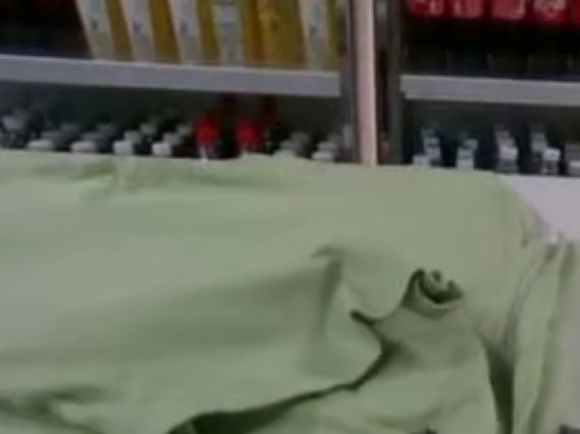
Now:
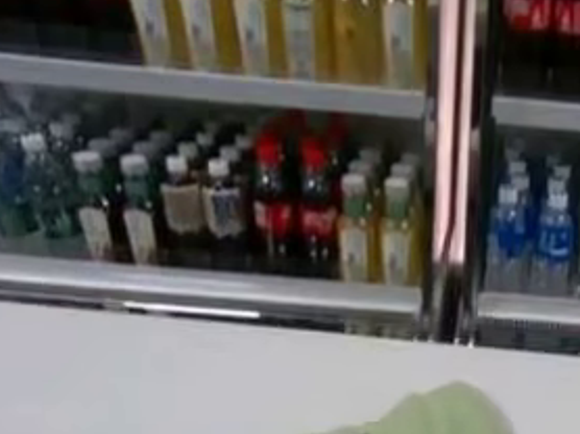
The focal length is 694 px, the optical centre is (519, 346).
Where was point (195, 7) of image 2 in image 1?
[133, 5]
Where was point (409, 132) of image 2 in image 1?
[334, 117]
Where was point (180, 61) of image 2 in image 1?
[122, 54]
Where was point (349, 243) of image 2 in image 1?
hidden
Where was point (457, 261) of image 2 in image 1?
hidden
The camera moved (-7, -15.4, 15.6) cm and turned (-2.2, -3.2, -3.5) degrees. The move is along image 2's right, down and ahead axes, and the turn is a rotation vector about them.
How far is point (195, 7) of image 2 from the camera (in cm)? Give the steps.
Match in image 1: (133, 5)
Lens distortion: small
Without the rotation = (133, 5) rotated by (2.2, 3.2, 3.5) degrees = (197, -40)
Disparity in y = -40 - 7 = -47 px
Pixels from centre = -40 - 346 = -386 px
Depth = (focal length * move down - pixels from centre * move ahead) / disparity = (694 * (-15.4) - (-386) * 15.6) / (-47) = (-10687.6 - (-6021.6)) / (-47) = -4666 / (-47) = 99.3 cm
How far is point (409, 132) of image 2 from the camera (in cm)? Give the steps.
Match in image 1: (334, 117)
Lens distortion: small
Without the rotation = (334, 117) rotated by (2.2, 3.2, 3.5) degrees = (388, 80)
Disparity in y = 80 - 132 = -52 px
Pixels from centre = 80 - 346 = -266 px
Depth = (focal length * move down - pixels from centre * move ahead) / disparity = (694 * (-15.4) - (-266) * 15.6) / (-52) = (-10687.6 - (-4149.6)) / (-52) = -6538 / (-52) = 125.7 cm
